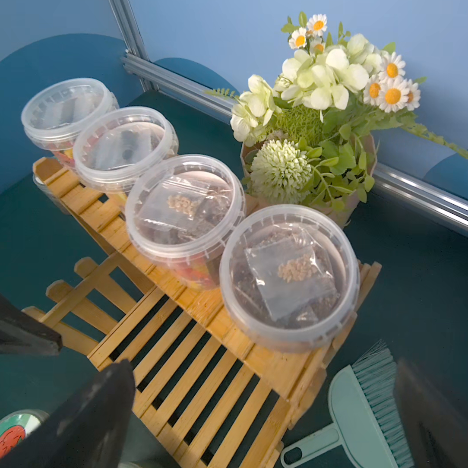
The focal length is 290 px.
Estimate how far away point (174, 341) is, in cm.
45.4
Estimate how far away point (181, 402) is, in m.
0.41
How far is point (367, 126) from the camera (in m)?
0.29
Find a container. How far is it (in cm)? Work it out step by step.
Pixel: (186, 202)
Edges: (163, 266), (205, 156)
Size in pixels = sqrt((205 - 163)^2 + (266 - 156)^2) = 118 px
Physical size ≈ 7.1 cm
Depth = focal length * physical size / size in pixels = 290 * 7.1 / 118 = 17.4 cm
